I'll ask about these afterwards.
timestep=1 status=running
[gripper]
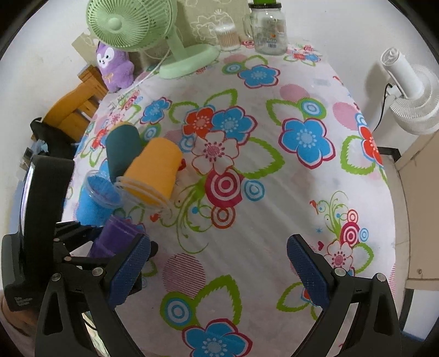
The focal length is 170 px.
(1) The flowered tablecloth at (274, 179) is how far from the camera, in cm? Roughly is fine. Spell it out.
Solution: twenty centimetres
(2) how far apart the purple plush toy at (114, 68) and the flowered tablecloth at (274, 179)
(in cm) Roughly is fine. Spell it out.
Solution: fifty-five centimetres
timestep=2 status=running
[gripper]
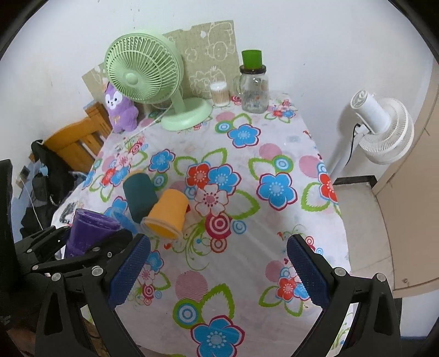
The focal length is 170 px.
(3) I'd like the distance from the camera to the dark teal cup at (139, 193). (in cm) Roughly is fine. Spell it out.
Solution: thirty-one centimetres
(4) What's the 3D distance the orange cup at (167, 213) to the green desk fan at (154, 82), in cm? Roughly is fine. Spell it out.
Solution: twenty-nine centimetres
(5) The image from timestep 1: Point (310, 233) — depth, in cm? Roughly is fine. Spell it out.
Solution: sixteen centimetres
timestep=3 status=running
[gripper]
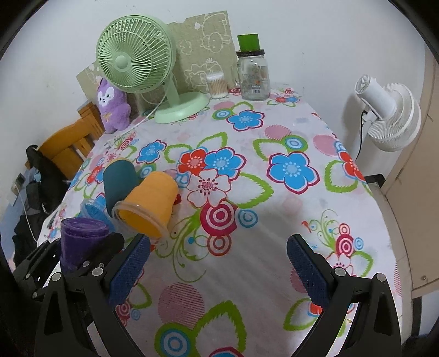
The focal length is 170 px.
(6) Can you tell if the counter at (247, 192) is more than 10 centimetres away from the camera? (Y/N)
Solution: Y
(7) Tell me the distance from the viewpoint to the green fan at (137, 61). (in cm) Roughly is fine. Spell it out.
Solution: twenty-five centimetres
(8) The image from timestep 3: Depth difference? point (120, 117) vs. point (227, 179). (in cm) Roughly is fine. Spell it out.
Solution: twenty-one centimetres
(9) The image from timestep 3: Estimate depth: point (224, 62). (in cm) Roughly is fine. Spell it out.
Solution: forty-three centimetres
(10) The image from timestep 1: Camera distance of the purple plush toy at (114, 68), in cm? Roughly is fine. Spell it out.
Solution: thirty-five centimetres
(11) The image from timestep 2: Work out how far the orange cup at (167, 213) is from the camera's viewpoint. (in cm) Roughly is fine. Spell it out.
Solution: twenty-six centimetres
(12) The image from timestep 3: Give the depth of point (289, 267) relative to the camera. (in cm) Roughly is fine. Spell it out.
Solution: sixteen centimetres
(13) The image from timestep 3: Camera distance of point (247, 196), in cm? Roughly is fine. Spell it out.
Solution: twenty-three centimetres
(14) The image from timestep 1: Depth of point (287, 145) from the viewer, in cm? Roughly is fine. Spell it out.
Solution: twenty-one centimetres
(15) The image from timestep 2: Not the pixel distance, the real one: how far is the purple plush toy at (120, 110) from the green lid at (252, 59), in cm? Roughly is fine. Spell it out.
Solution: forty-six centimetres
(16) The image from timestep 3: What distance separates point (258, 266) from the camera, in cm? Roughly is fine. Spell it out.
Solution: seventeen centimetres
